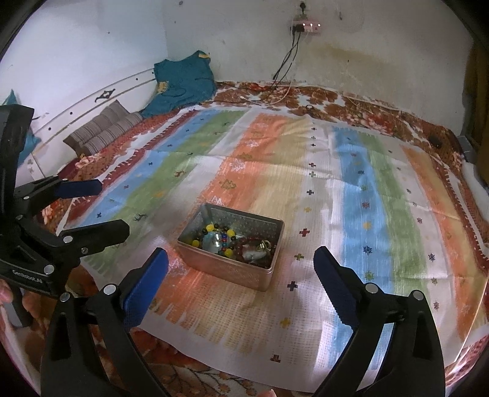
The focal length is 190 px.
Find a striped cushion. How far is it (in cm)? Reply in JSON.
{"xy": [123, 126], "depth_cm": 72.0}
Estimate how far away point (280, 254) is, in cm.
30.5
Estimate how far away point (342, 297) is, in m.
0.072
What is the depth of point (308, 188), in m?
0.419
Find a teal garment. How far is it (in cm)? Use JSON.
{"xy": [189, 78], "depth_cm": 94.0}
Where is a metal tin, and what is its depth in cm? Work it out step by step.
Pixel: (247, 223)
Opposite edges: (219, 277), (238, 210)
Span in pixels = sqrt((238 - 219)**2 + (277 - 210)**2) = 70 px
Real span ~ 11.1 cm
Distance from the camera = focal length * real span / span in pixels = 190 * 11.1 / 70 = 30.1 cm
